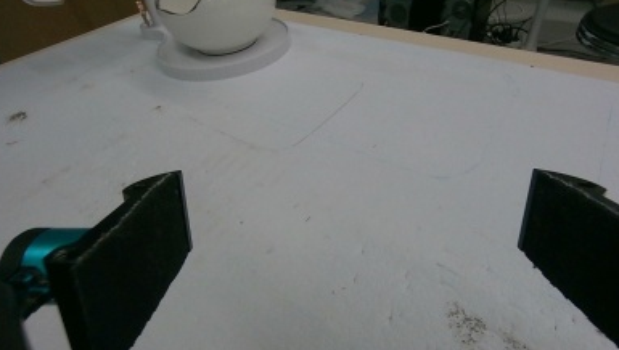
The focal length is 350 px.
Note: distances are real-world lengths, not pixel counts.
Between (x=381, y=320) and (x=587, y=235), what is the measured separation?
12.4 cm

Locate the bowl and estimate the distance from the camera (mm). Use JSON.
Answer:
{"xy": [209, 10], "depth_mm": 347}

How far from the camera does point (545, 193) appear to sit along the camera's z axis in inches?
3.19

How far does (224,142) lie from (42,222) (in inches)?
5.61

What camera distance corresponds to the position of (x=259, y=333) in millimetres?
179

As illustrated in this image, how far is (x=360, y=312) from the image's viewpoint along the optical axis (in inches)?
7.11

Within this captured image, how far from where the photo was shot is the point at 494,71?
13.48 inches

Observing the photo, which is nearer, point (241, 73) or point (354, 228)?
point (354, 228)

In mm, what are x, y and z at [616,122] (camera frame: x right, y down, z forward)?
(242, -41, 267)

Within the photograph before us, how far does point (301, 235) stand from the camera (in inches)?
8.70

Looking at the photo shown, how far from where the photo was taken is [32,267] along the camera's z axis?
6.4 centimetres

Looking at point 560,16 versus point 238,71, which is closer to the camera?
point 238,71

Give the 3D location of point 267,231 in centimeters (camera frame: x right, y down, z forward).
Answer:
(-2.7, 3.6, 22.5)

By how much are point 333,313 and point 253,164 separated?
5.38 inches

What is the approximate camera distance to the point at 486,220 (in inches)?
8.40

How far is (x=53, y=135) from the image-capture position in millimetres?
339

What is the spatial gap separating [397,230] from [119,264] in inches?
6.90

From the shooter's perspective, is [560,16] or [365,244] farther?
[560,16]
